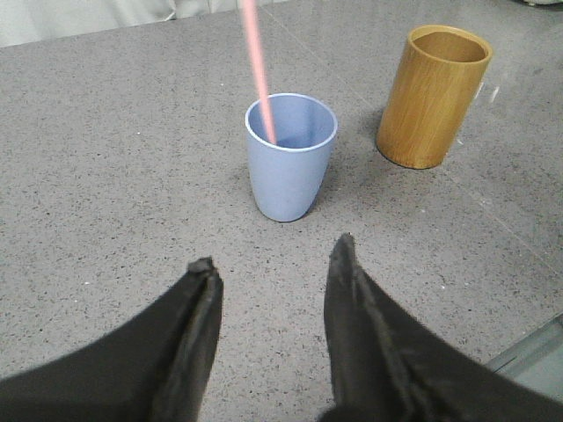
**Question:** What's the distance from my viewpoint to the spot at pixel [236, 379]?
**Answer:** 31.8 cm from the camera.

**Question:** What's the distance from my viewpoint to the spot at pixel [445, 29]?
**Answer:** 45.1 cm from the camera.

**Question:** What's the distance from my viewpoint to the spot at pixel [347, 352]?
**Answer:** 10.2 cm from the camera.

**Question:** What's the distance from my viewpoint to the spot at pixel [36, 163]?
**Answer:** 45.7 cm from the camera.

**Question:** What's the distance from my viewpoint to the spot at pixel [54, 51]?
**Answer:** 61.1 cm from the camera.

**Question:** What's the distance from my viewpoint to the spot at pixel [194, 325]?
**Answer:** 9.1 cm from the camera.

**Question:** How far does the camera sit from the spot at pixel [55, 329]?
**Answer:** Maybe 33.5 cm.

